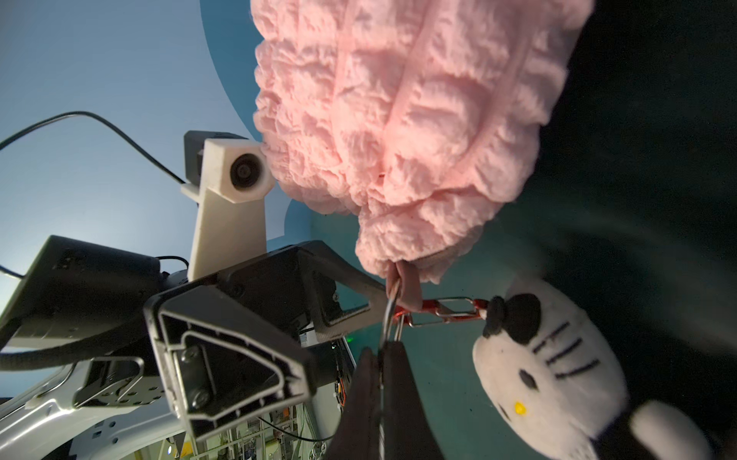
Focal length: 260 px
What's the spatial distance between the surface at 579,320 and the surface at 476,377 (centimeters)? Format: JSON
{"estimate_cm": 9.6}
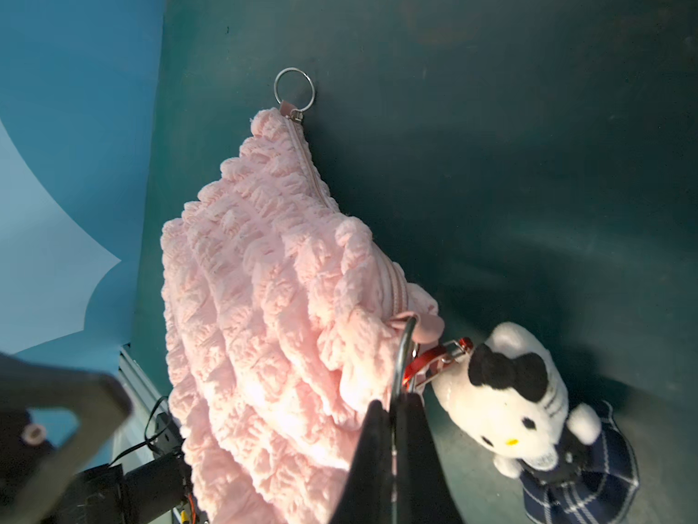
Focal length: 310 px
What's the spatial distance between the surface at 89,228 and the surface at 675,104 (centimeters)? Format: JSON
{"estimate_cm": 77.5}
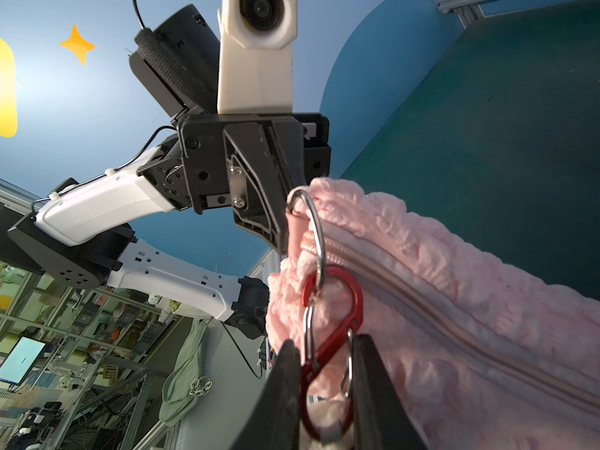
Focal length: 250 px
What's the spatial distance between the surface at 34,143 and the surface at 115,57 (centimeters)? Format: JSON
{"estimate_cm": 28.0}
